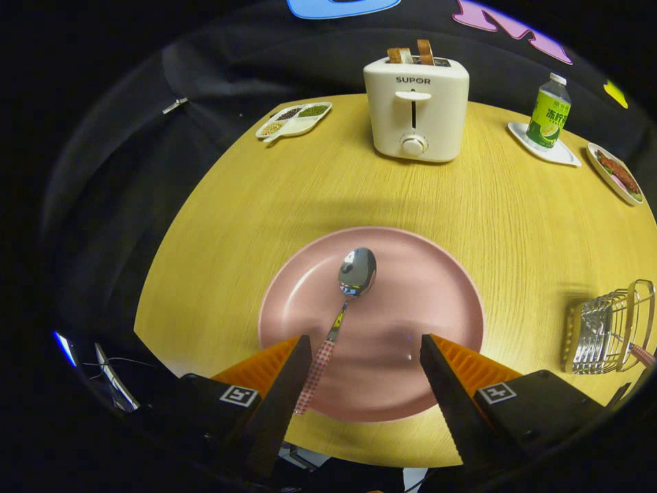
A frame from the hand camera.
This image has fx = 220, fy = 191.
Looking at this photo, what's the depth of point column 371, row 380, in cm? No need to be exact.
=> 16 centimetres.
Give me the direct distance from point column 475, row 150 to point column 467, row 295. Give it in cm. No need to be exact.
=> 27 centimetres.
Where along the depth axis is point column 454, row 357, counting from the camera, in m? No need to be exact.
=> 0.10 metres.
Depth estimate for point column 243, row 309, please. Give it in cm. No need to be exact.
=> 24 centimetres.
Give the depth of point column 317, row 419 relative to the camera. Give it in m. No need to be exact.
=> 0.15 metres.
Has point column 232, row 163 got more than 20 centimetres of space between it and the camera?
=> Yes.
